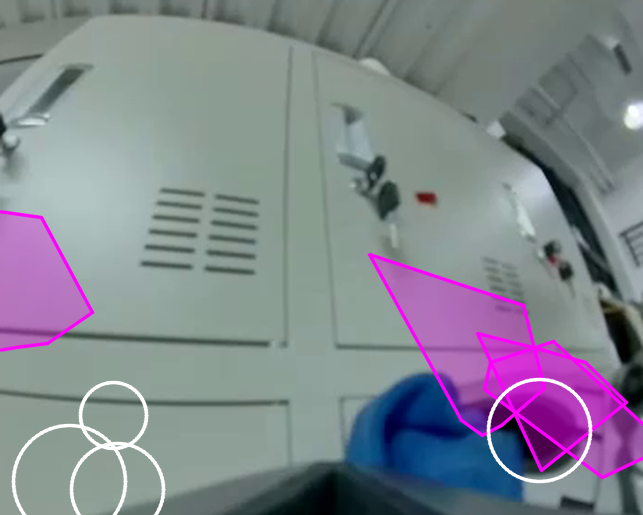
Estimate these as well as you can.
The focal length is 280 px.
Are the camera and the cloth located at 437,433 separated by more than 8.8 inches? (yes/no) no
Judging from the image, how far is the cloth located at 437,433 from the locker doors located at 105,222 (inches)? 8.4 inches
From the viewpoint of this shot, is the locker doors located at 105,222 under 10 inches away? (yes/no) yes
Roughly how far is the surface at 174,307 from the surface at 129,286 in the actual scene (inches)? 1.1 inches
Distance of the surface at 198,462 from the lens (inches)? 4.0 inches
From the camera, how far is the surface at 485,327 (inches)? 8.8 inches
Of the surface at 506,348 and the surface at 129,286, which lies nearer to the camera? the surface at 129,286
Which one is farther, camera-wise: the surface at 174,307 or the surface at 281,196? the surface at 281,196
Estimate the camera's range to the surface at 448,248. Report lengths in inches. 10.0 inches
